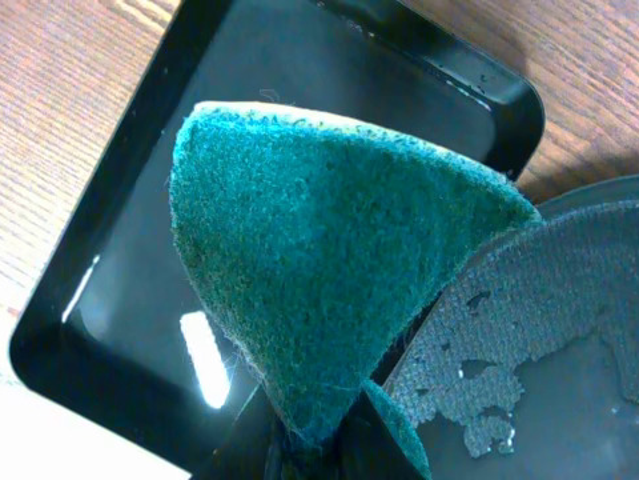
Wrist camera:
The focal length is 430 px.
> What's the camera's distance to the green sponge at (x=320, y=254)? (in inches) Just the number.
2.6
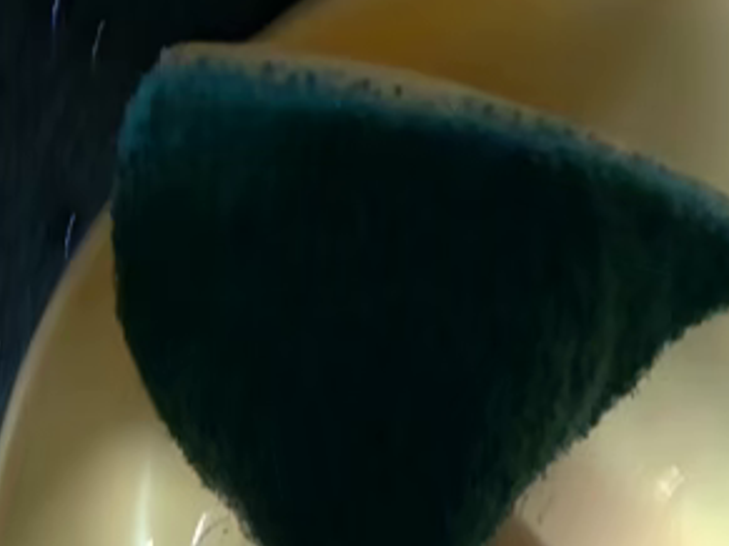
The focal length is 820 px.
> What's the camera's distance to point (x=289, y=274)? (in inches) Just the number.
3.0
